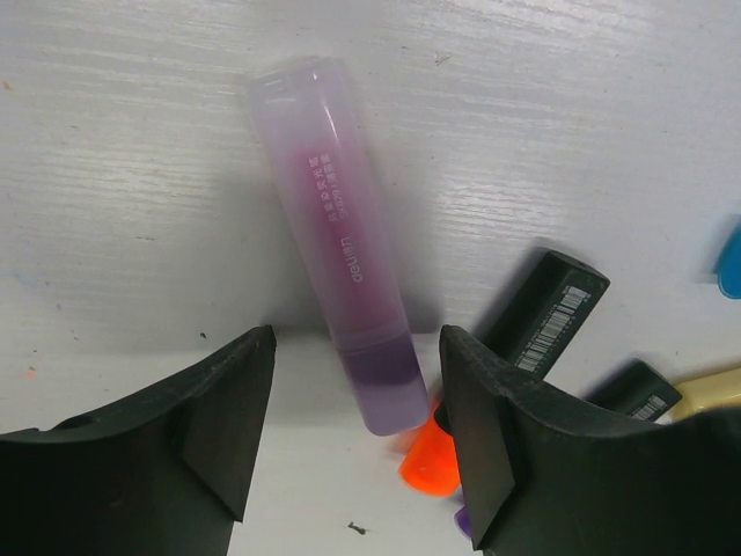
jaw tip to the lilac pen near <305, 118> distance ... 3 in
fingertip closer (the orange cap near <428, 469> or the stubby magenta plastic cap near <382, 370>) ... The stubby magenta plastic cap
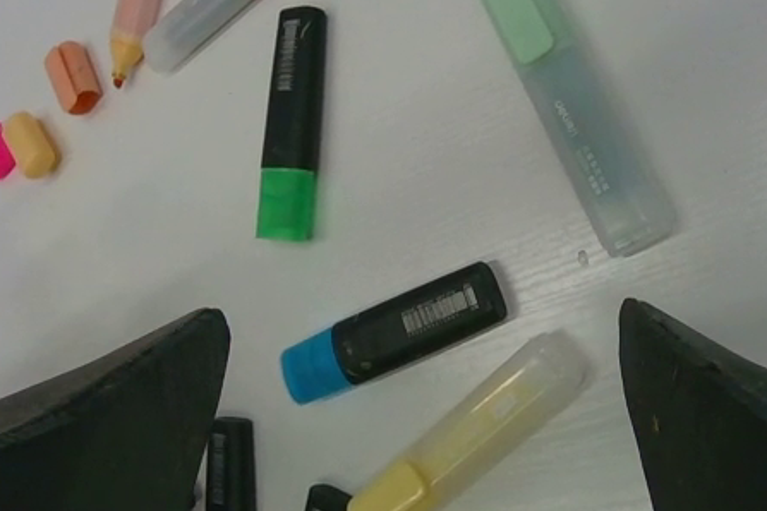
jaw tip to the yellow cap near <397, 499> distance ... 6 in
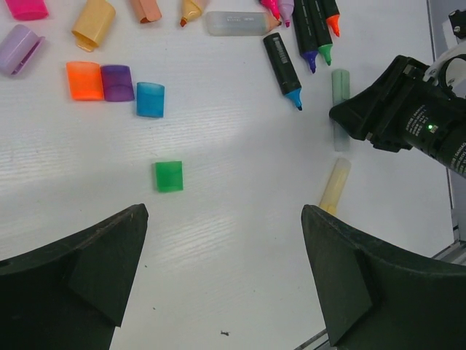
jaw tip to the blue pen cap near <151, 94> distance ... 7 in
